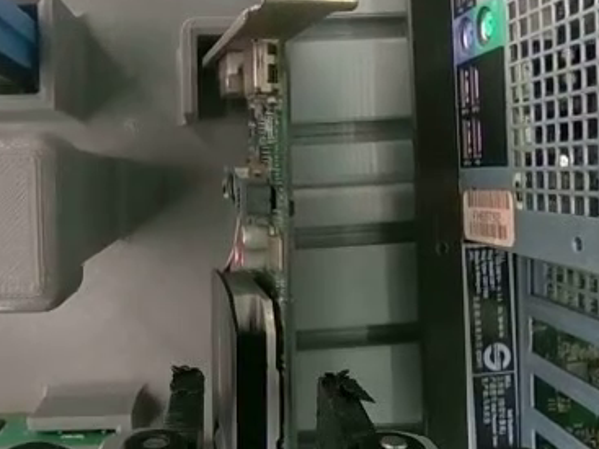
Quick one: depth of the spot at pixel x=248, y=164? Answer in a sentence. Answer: By my estimate, the spot at pixel x=248, y=164 is 7.3 inches from the camera.
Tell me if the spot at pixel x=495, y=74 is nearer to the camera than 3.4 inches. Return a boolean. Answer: false
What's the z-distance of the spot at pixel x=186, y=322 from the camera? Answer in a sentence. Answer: The camera sees the spot at pixel x=186, y=322 at a depth of 9.5 inches.
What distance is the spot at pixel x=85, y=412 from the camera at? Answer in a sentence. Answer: Looking through the camera, the spot at pixel x=85, y=412 is about 8.7 inches away.
